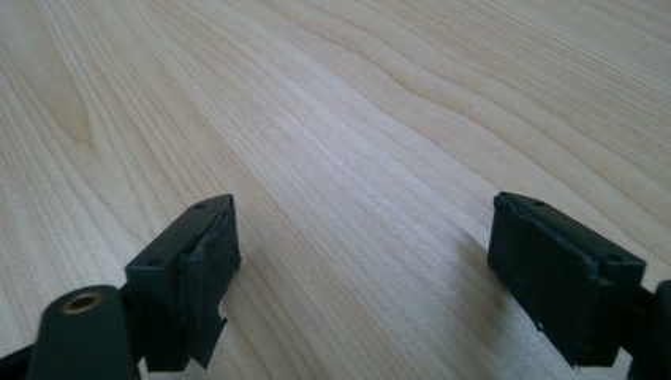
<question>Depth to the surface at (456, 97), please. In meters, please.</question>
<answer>Around 0.138 m.</answer>
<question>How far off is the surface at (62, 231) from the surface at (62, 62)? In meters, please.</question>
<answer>0.083 m</answer>
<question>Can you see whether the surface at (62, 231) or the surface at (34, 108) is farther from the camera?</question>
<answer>The surface at (34, 108), I'd say.</answer>
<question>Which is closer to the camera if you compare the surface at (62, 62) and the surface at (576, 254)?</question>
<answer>The surface at (576, 254) is closer to the camera.</answer>
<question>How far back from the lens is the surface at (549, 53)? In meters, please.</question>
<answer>Its depth is about 0.151 m.</answer>
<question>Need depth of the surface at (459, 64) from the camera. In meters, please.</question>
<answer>I'd estimate 0.147 m.</answer>
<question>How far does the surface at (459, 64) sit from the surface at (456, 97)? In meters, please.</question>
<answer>They're about 0.020 m apart.</answer>
